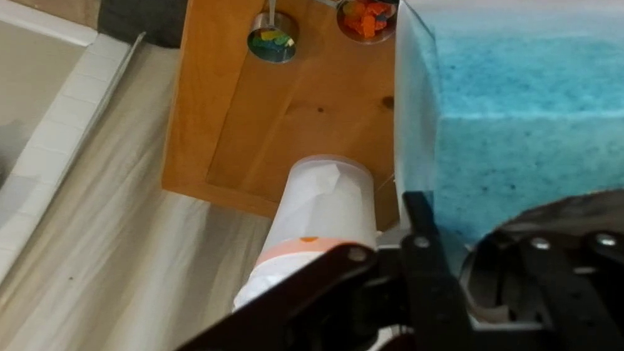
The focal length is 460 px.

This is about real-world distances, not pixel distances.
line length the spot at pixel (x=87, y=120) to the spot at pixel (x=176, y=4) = 0.51 m
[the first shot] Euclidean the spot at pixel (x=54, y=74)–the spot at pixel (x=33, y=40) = 0.19 m
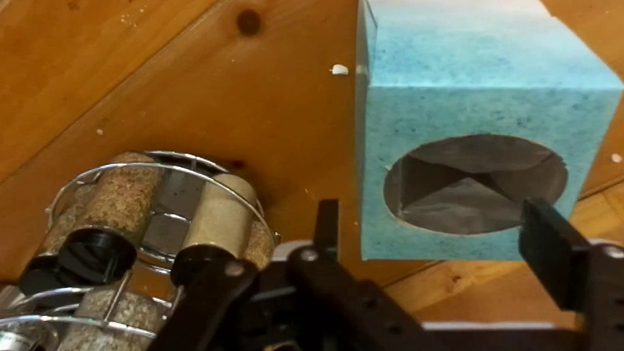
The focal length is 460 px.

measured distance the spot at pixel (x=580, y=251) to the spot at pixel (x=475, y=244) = 0.11 m
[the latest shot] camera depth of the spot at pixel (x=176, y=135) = 0.37 m
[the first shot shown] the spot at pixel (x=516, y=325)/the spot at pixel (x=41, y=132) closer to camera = the spot at pixel (x=516, y=325)
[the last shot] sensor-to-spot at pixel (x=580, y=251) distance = 0.12 m
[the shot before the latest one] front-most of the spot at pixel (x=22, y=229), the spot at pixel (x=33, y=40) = the spot at pixel (x=22, y=229)
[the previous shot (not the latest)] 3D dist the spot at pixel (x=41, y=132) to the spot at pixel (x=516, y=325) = 1.55 m
